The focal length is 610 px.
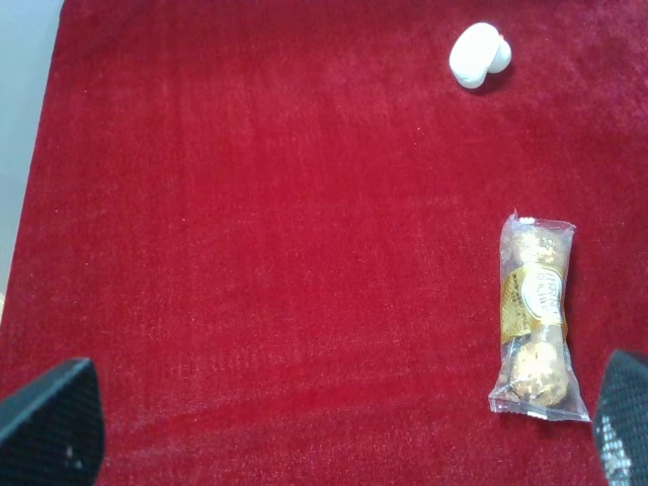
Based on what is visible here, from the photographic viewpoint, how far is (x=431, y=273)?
40.8cm

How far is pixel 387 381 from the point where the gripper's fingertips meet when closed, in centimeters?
25.2

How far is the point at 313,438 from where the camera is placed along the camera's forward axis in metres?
0.352

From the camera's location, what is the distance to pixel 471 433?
0.352 m

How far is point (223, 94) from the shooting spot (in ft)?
1.643

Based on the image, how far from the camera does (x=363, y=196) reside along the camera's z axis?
44.3 centimetres

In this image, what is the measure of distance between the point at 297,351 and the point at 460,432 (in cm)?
10.7

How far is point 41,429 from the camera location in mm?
89

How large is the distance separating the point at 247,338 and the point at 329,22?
30.7 centimetres

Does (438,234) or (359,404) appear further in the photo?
(438,234)

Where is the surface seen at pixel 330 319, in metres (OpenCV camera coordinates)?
(0.001, 0.046, 0.392)

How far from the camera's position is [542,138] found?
18.57 inches

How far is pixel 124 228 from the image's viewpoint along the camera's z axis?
0.432 m

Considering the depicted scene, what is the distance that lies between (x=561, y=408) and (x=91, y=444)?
77 millimetres

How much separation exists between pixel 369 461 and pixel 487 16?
1.310 ft

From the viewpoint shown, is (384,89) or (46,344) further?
(384,89)

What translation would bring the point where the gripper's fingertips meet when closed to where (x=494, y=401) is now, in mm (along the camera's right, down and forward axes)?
(87, 54, 214)

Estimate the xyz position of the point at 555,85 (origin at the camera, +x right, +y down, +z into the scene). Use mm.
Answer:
(183, -131, 502)

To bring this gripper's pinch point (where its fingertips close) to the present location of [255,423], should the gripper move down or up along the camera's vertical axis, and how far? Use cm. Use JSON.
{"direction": "down", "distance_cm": 7.2}

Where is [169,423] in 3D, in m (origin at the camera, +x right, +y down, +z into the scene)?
(-0.093, 0.102, 0.358)

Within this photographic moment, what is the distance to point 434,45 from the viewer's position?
1.736 ft

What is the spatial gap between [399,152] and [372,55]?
109 mm

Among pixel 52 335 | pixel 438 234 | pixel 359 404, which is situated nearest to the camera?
pixel 359 404

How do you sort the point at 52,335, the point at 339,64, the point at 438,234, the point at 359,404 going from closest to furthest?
the point at 359,404, the point at 52,335, the point at 438,234, the point at 339,64

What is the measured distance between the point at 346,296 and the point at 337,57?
22.9 centimetres

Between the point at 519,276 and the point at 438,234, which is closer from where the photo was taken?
the point at 519,276

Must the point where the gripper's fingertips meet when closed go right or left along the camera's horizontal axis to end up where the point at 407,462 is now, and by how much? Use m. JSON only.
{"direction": "right", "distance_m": 0.040}
